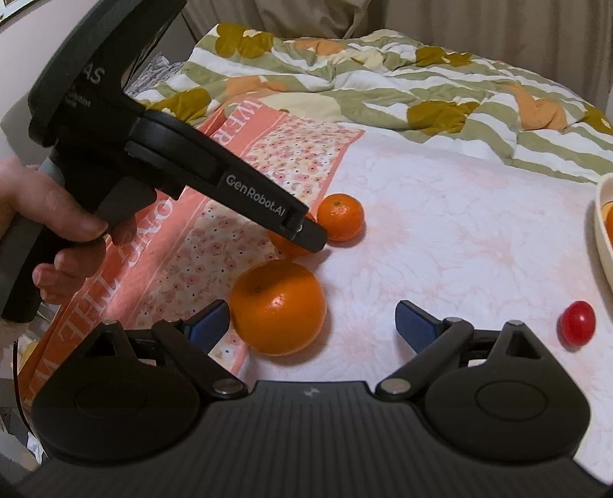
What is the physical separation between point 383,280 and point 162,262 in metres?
0.19

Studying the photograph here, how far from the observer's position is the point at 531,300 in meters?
0.16

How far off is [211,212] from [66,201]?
17.3 cm

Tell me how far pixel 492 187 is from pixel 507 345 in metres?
0.21

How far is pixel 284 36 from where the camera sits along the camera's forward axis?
1110mm

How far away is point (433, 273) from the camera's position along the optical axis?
191 mm

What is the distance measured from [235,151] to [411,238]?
22.3cm

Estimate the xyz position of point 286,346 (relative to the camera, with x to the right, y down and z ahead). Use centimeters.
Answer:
(-1.3, 6.2, 15.2)

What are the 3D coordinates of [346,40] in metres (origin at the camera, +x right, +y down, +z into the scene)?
(0.148, -0.797, 0.967)

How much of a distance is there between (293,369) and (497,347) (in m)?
0.13

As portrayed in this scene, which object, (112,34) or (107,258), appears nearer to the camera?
(112,34)

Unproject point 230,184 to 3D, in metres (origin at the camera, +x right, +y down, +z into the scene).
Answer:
(-0.030, -0.020, 0.105)

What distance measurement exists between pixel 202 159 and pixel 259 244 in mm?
140

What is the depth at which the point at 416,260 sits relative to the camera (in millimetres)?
200

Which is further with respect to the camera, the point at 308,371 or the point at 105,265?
the point at 105,265

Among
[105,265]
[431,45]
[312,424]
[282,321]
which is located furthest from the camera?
[431,45]

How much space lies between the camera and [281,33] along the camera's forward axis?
3.611 feet

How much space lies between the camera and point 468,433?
0.04 m

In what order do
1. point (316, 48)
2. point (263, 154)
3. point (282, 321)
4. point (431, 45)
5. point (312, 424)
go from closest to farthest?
point (312, 424) → point (282, 321) → point (263, 154) → point (316, 48) → point (431, 45)

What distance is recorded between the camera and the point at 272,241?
8.04 inches

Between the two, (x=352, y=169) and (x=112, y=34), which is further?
(x=352, y=169)

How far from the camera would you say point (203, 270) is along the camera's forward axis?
8.91 inches

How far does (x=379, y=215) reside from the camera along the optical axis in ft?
0.76
